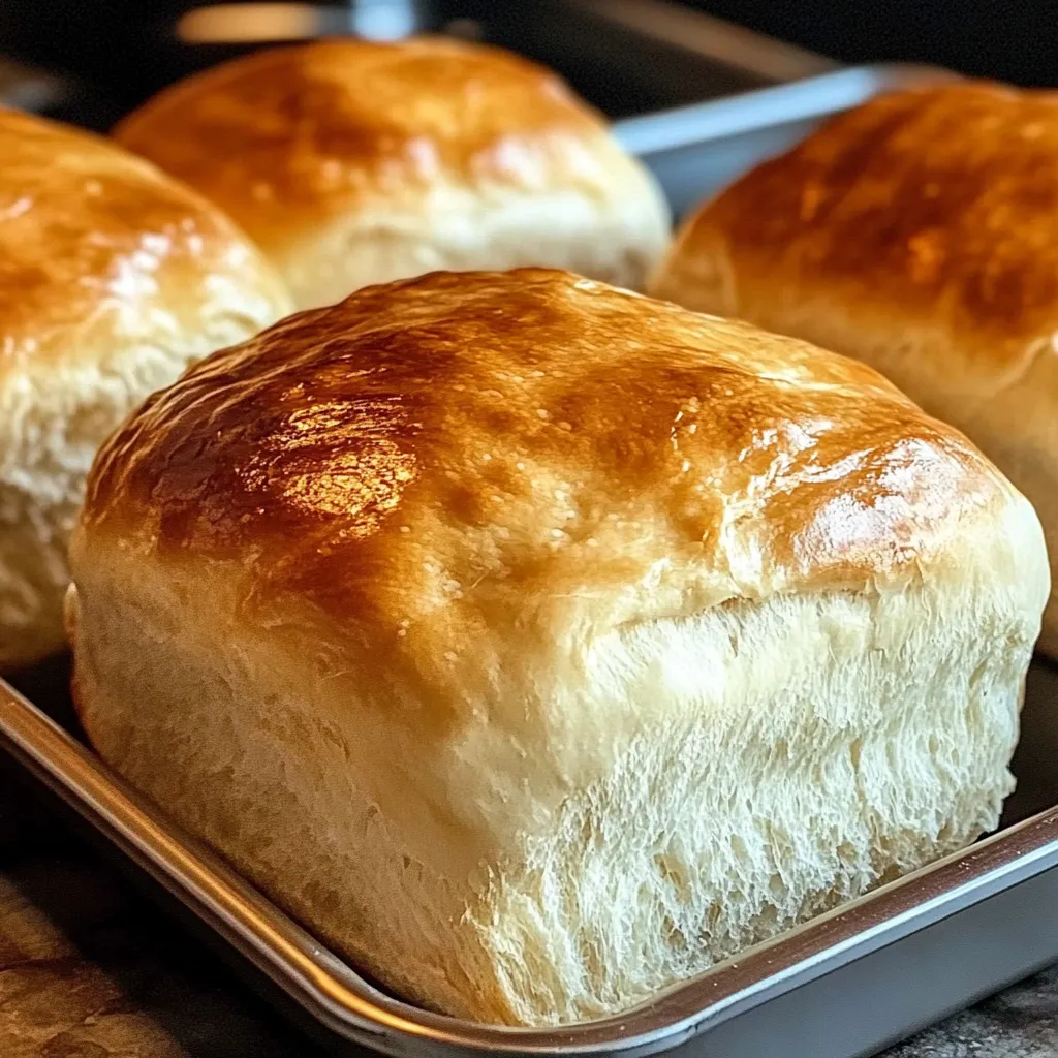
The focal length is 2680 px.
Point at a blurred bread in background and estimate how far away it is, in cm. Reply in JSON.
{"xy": [406, 165], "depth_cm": 54.9}
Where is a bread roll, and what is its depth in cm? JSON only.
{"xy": [549, 632], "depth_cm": 34.9}
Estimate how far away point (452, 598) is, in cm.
35.4
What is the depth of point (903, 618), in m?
0.371
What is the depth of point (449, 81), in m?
0.577
